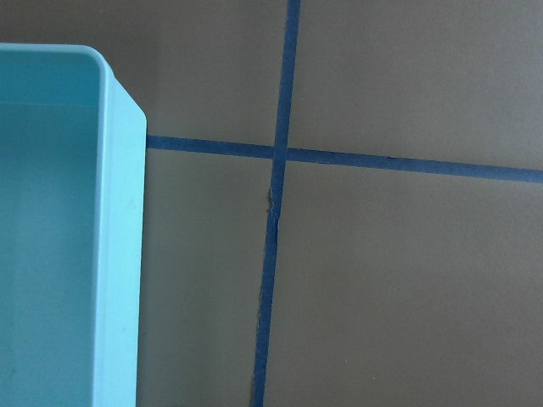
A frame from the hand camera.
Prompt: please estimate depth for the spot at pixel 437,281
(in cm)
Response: The depth is 31.7 centimetres.

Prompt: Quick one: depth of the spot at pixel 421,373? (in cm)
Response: It's 31.8 centimetres away.

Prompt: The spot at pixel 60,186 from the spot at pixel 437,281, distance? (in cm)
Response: It comes to 30.9 centimetres.

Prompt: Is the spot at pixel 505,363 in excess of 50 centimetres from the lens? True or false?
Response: false

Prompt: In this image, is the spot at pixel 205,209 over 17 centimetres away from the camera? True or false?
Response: true

